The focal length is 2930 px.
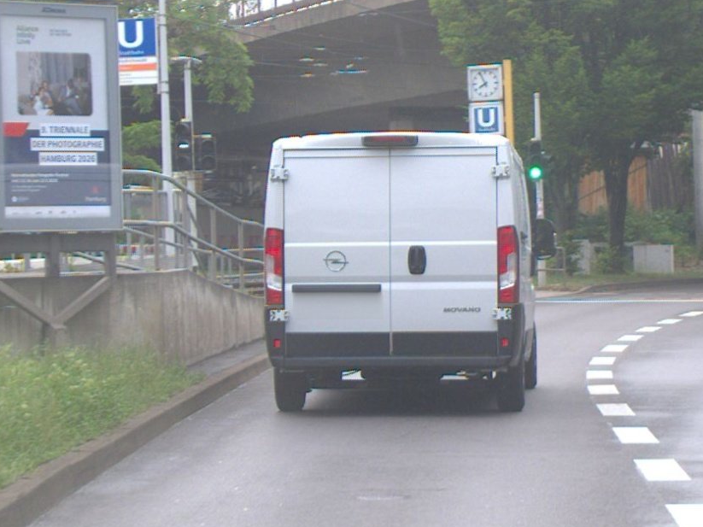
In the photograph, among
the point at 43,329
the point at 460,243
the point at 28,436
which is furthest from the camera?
the point at 43,329

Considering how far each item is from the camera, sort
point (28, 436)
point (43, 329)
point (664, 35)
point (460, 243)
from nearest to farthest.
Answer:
point (28, 436), point (460, 243), point (43, 329), point (664, 35)

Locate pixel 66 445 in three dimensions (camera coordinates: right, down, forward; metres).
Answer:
(-1.65, 1.04, 16.87)

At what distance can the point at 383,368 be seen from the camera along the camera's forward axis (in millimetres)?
22426

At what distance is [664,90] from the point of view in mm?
62911

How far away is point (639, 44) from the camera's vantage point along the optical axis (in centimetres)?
6683

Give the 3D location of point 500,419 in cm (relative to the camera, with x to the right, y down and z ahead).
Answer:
(113, 118, 2230)

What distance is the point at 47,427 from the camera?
55.4 feet

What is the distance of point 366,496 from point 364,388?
7.23 meters

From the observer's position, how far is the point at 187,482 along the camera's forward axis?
674 inches

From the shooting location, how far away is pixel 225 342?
95.1 feet

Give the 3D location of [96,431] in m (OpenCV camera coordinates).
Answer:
(-1.62, 1.06, 18.48)

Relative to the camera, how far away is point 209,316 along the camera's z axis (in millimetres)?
27566

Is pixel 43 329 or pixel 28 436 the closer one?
pixel 28 436

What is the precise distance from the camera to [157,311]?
84.6ft

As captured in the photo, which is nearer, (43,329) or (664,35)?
(43,329)

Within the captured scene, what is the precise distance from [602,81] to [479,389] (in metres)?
40.0

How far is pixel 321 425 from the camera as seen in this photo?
21891mm

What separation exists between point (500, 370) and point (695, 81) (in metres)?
43.3

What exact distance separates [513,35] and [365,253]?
1671 inches

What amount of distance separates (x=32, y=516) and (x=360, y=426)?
7.57m

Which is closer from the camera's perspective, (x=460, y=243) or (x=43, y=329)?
(x=460, y=243)

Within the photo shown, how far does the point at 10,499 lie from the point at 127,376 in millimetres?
6341
